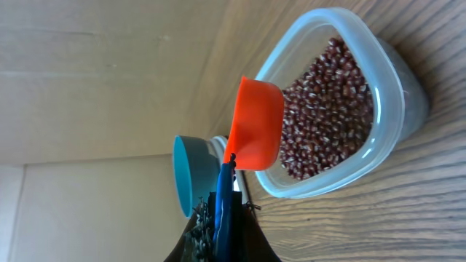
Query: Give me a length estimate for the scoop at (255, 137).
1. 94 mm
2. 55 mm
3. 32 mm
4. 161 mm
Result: 2
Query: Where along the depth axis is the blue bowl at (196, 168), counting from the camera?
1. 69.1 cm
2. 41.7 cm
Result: 2
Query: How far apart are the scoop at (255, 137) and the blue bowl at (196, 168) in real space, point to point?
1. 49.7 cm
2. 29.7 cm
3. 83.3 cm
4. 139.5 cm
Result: 2
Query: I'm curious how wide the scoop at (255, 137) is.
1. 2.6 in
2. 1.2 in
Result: 2
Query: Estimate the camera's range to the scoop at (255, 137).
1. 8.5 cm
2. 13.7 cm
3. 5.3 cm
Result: 2
